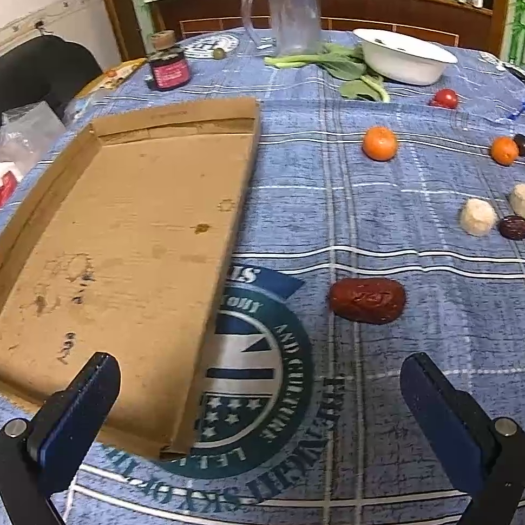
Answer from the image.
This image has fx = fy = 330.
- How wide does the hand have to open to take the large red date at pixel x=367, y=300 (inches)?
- 1.0 in
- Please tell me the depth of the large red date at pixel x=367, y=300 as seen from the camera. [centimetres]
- 17.3 cm
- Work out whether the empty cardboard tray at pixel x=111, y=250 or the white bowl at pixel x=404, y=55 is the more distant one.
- the white bowl
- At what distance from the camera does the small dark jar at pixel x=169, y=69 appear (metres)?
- 0.411 m
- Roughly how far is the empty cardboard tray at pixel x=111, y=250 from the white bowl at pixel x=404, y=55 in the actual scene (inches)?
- 15.6 in
